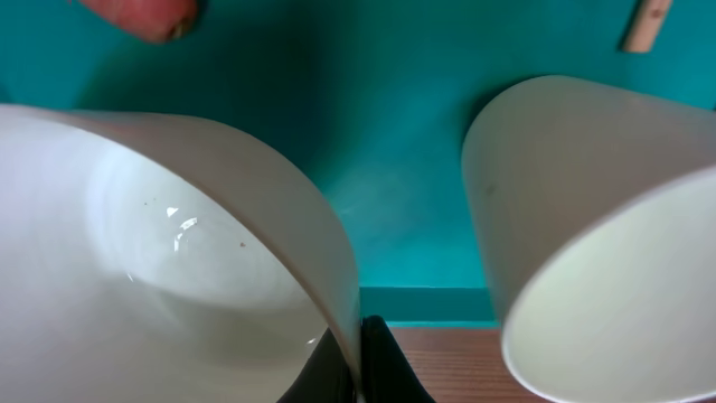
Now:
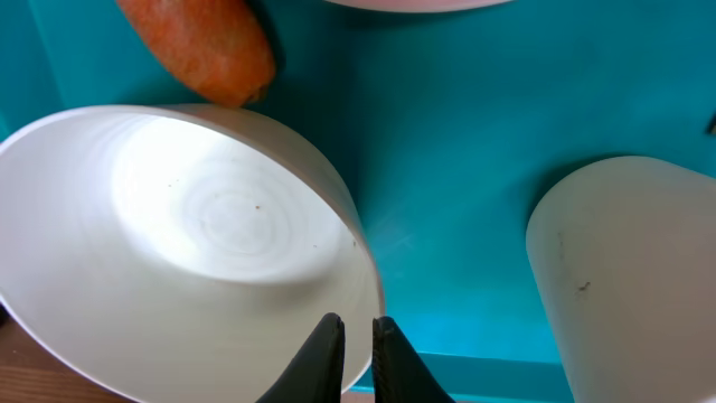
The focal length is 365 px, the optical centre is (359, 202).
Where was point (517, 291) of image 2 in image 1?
[461, 219]
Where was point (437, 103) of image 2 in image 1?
[364, 32]
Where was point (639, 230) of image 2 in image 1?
[540, 131]
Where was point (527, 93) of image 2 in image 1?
[448, 17]
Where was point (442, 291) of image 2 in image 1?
[391, 224]
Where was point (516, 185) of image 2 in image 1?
[448, 112]
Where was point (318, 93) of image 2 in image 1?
[246, 27]
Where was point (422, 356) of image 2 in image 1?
[379, 290]
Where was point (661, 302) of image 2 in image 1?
[544, 184]
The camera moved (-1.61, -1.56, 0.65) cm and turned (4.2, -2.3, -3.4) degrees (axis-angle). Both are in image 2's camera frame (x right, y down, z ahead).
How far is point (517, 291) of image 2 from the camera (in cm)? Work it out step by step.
In image 1: (461, 219)
Lens distortion: small
With the camera's turn undone = (461, 219) rotated by (-4.2, 2.3, 3.4) degrees = (476, 253)
Disparity in x = 476 − 517 = -41 px
Pixels from centre = 476 − 359 = 117 px
Depth = (focal length × move right − pixels from centre × move ahead) / disparity = (365 × (-1.61) − 117 × 0.65) / (-41) = (-587.65 − 76.05) / (-41) = -663.7 / (-41) = 16.2 cm
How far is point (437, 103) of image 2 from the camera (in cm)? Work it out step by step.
In image 1: (364, 32)
Lens distortion: small
With the camera's turn undone = (364, 32) rotated by (-4.2, 2.3, 3.4) degrees = (387, 64)
Disparity in x = 387 − 437 = -50 px
Pixels from centre = 387 − 359 = 28 px
Depth = (focal length × move right − pixels from centre × move ahead) / disparity = (365 × (-1.61) − 28 × 0.65) / (-50) = (-587.65 − 18.2) / (-50) = -605.85 / (-50) = 12.1 cm
